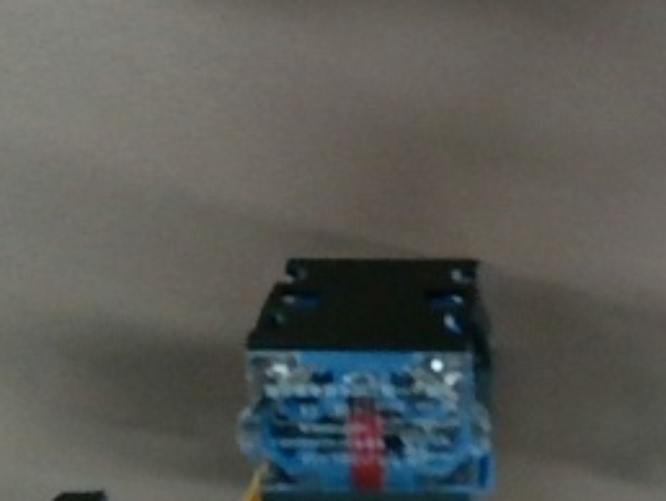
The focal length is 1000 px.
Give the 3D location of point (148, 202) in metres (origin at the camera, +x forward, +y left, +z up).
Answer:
(0.170, 0.030, 0.008)

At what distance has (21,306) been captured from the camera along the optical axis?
183 mm

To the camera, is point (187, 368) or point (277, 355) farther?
point (187, 368)

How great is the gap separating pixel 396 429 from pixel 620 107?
2.32 inches

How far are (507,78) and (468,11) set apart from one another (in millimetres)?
12

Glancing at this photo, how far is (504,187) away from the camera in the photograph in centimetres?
15.8

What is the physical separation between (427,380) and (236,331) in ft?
0.148

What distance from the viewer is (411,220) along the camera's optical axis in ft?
0.535

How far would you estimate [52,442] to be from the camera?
0.196 meters

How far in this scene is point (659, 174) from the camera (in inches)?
5.98

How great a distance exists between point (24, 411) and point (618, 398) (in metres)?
0.107

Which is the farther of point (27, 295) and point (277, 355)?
point (27, 295)

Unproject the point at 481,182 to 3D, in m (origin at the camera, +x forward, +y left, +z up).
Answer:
(0.158, -0.024, 0.011)

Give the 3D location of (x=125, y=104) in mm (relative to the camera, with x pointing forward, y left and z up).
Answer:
(162, 32, 23)

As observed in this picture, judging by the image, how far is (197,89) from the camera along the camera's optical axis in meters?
0.159

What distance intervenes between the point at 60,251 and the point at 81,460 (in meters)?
0.044

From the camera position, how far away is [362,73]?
0.153 meters

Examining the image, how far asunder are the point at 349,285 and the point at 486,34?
0.045 meters

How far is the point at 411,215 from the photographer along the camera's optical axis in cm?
16.3

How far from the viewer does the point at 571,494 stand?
18.4 cm

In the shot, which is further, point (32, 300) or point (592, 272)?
point (32, 300)
